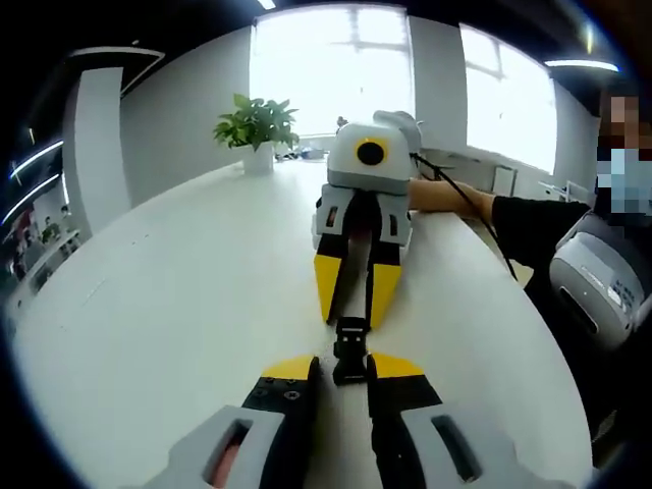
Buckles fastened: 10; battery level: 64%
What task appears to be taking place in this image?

Two grippers appear to be handling a small black buckle on a table.

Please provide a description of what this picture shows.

The picture shows a wide-angle view of two grippers meeting at a small black object on a white table, with a person at the right and bright windows in the background.

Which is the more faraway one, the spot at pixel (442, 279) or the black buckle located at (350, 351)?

The spot at pixel (442, 279).

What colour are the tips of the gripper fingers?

Yellow and black

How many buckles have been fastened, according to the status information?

10 buckles

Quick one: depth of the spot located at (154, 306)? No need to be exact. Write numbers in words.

Sixteen centimetres.

